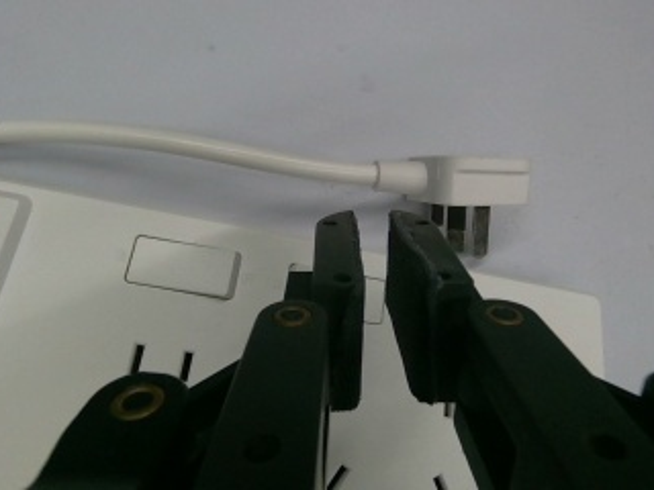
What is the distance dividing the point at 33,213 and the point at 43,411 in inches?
2.06

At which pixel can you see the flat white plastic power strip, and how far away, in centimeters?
(62, 337), 11.6 centimeters

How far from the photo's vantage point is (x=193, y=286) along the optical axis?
125mm

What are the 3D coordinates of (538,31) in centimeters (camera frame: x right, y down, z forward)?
(10.3, -10.4, 21.2)

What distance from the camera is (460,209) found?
15.2 cm

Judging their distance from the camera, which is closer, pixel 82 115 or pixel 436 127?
pixel 82 115

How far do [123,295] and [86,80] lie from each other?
9.1 centimetres

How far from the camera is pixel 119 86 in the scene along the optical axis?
6.54 inches

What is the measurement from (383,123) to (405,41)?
45mm

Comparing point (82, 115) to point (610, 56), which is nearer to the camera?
point (82, 115)

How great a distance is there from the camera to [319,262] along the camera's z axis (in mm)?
84

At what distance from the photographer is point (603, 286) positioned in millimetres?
177

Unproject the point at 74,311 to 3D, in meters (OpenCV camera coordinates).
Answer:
(-0.066, 0.017, 0.118)

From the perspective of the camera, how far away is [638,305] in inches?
7.00

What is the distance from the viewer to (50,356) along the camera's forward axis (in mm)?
115

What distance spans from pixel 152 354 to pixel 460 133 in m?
0.145

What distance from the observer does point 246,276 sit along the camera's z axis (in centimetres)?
12.9

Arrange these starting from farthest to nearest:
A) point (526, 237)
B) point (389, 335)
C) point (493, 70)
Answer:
point (493, 70) > point (526, 237) > point (389, 335)
